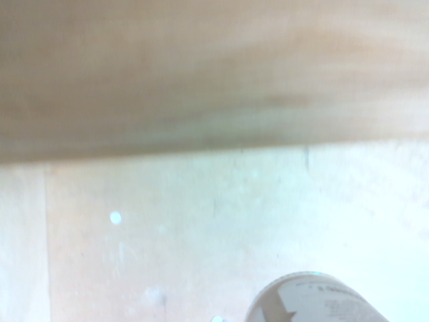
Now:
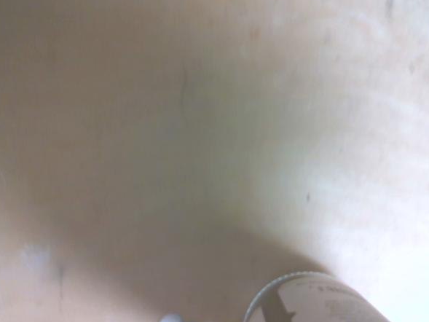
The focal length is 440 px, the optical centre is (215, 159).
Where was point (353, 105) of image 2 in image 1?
[294, 210]
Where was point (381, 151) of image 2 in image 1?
[309, 231]
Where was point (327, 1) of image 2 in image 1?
[276, 166]
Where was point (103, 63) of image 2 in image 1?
[178, 201]
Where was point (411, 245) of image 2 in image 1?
[328, 275]
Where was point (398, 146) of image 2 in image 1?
[316, 228]
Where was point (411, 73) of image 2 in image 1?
[318, 194]
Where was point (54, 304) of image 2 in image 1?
[162, 316]
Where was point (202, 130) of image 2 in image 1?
[225, 227]
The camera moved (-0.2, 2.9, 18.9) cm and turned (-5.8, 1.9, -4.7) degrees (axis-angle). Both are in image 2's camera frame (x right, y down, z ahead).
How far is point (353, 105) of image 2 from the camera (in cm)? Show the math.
Same point in image 1: (294, 210)
Lens distortion: small
With the camera's turn undone = (294, 210) rotated by (5.8, -1.9, 4.7) degrees = (276, 171)
Disparity in x = 276 − 353 = -77 px
Pixels from centre = 276 − 215 = 61 px
Depth = (focal length × move right − pixels from centre × move ahead) ÷ disparity = (440 × (-0.2) − 61 × 18.9) ÷ (-77) = (-88 − 1152.9) ÷ (-77) = -1240.9 ÷ (-77) = 16.1 cm
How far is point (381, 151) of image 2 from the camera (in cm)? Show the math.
Same point in image 1: (309, 231)
Lens distortion: small
With the camera's turn undone = (309, 231) rotated by (5.8, -1.9, 4.7) degrees = (289, 192)
Disparity in x = 289 − 381 = -92 px
Pixels from centre = 289 − 215 = 74 px
Depth = (focal length × move right − pixels from centre × move ahead) ÷ disparity = (440 × (-0.2) − 74 × 18.9) ÷ (-92) = (-88 − 1398.6) ÷ (-92) = -1486.6 ÷ (-92) = 16.2 cm
